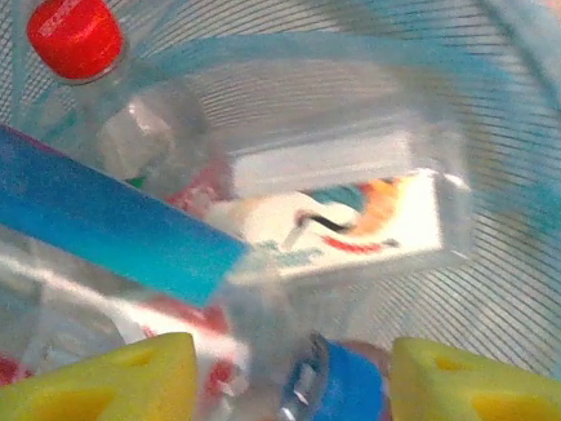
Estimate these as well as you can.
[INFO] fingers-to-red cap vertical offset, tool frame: up by 3.9 cm
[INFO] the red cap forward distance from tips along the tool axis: 10.6 cm
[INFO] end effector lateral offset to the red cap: left by 7.5 cm
